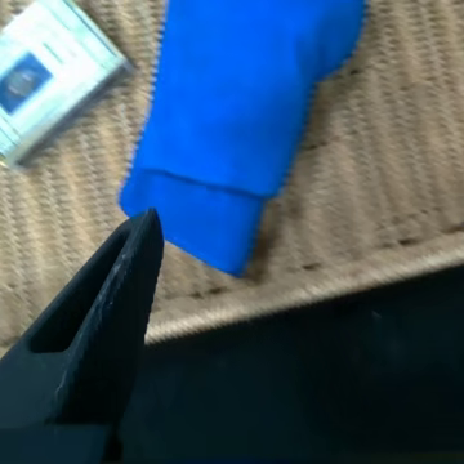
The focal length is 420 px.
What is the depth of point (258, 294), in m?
0.204
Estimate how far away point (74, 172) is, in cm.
26.2
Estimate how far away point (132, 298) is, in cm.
10.0
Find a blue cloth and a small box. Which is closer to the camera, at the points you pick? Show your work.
Blue cloth: pixel (250, 50), depth ≈ 21.1 cm
Small box: pixel (49, 65), depth ≈ 24.5 cm
Depths: 21.1 < 24.5
Answer: blue cloth
